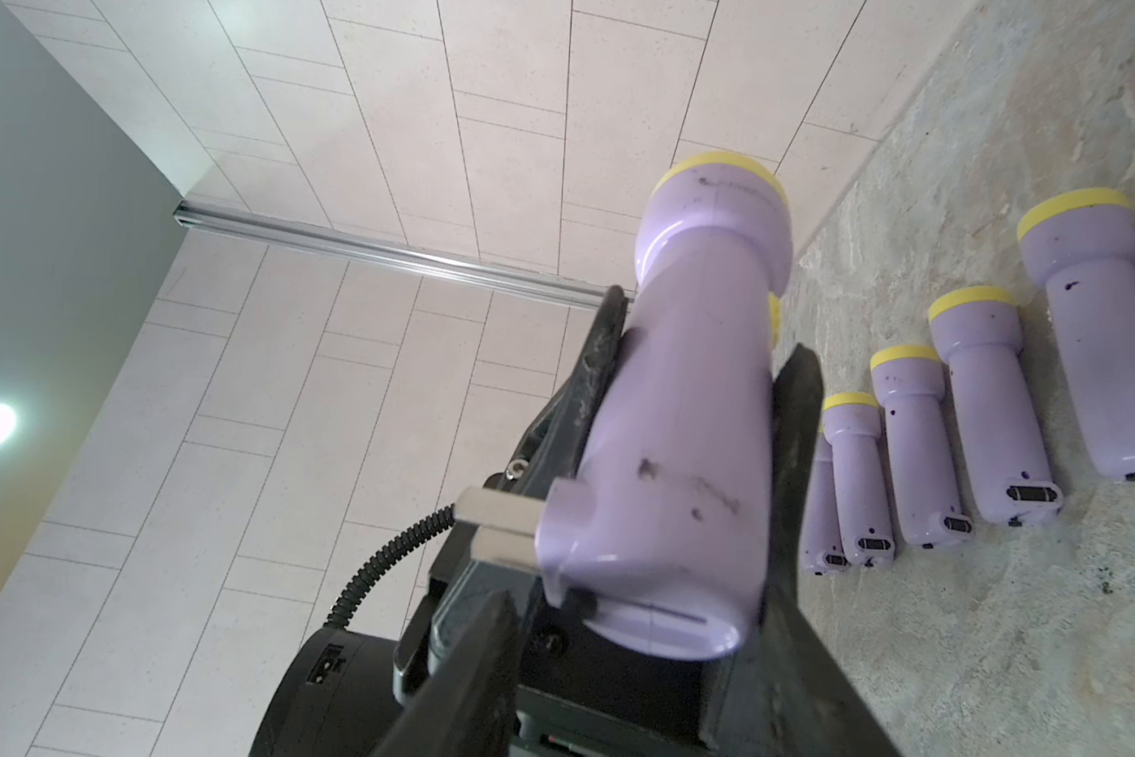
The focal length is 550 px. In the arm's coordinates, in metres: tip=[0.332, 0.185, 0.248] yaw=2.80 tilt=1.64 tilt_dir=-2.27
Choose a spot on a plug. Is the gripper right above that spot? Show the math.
Plug: at (502, 525)
Where the gripper would land: (680, 621)
Gap right in the picture ~ -0.003 m
Gap up in the picture ~ 0.024 m
Picture right, in the arm's axes = (cos(yaw), sin(yaw)) = (cos(2.80), sin(2.80)) = (-0.942, 0.335)
Picture up, in the arm's axes = (-sin(yaw), cos(yaw)) = (-0.335, -0.942)
Move = gap right * picture right + gap up * picture up = -0.003 * (-0.942, 0.335) + 0.024 * (-0.335, -0.942) = (-0.005, -0.024) m
Target = tip + move = (0.332, 0.185) + (-0.005, -0.024) = (0.327, 0.161) m
Length of the move = sqrt((-0.005)**2 + (-0.024)**2) = 0.025 m
Lined up (within 0.02 m)? 0.025 >= 0.02, so no
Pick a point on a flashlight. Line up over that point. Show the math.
Flashlight: at (682, 414)
Where the gripper would land: (680, 621)
Gap right in the picture ~ 0.028 m
Gap up in the picture ~ 0.023 m
Picture right, in the arm's axes = (cos(yaw), sin(yaw)) = (cos(2.80), sin(2.80)) = (-0.942, 0.335)
Picture up, in the arm's axes = (-sin(yaw), cos(yaw)) = (-0.335, -0.942)
Move = gap right * picture right + gap up * picture up = 0.028 * (-0.942, 0.335) + 0.023 * (-0.335, -0.942) = (-0.034, -0.012) m
Target = tip + move = (0.332, 0.185) + (-0.034, -0.012) = (0.298, 0.173) m
Length of the move = sqrt((-0.034)**2 + (-0.012)**2) = 0.036 m
Lined up before the move (within 0.02 m)? 0.036 >= 0.02, so no
